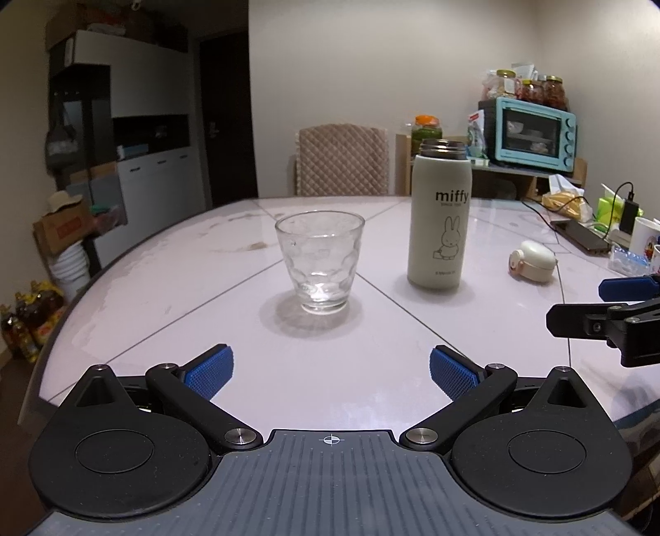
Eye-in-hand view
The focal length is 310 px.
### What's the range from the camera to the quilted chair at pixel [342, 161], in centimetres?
136.5 cm.

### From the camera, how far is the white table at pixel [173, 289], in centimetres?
37.1 cm.

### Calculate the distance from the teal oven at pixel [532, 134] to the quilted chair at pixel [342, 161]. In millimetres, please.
916 mm.

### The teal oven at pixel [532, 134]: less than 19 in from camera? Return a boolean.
False

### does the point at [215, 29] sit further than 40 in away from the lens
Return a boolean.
True

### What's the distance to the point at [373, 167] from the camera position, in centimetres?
137.3 cm.

